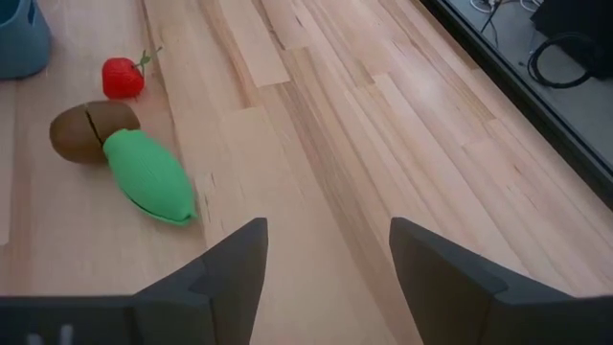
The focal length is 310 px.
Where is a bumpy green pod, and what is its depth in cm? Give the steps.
Location: (149, 173)
Edges: (110, 136), (191, 217)
Apparent size = √((191 - 110)² + (217 - 136)²) = 115 px
Actual size ≈ 9.2 cm
Depth = focal length × actual size / apparent size = 310 × 9.2 / 115 = 24.8 cm
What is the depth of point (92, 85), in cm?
32.4
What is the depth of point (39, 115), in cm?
29.9
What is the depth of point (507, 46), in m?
1.857
